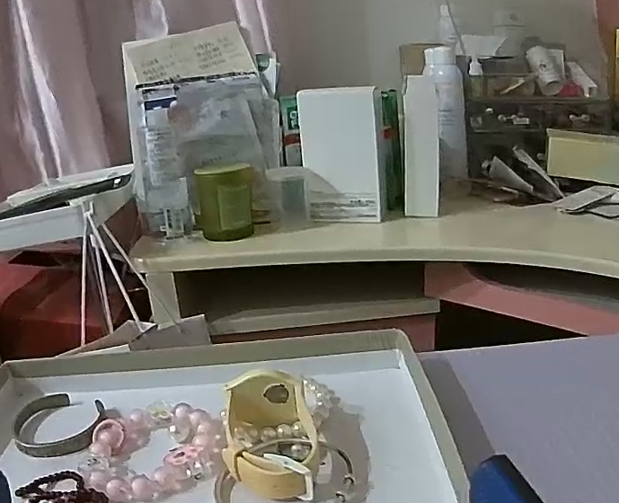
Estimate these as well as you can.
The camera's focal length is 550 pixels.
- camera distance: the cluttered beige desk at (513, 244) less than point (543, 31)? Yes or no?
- yes
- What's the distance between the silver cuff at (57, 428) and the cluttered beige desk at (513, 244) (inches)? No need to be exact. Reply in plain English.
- In the real scene, the silver cuff at (57, 428) and the cluttered beige desk at (513, 244) are separated by 22 inches, point to point.
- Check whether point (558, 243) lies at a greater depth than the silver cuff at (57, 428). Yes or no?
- yes
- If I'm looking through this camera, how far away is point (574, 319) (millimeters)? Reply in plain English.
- In this image, the depth of point (574, 319) is roughly 610 millimeters.
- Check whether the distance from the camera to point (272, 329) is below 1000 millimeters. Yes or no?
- yes
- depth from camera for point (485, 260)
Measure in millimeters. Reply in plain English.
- Point (485, 260) has a depth from the camera of 649 millimeters.
